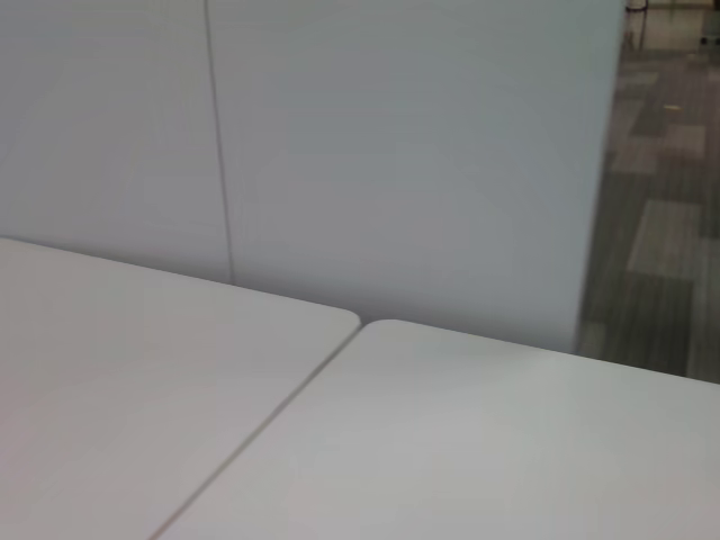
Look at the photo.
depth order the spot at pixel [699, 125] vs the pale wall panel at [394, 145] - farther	spot at pixel [699, 125]
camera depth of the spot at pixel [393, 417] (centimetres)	56.2
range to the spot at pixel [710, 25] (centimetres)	612.3
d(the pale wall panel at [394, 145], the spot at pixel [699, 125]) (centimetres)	453.3
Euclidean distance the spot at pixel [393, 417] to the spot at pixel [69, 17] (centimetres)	57.5
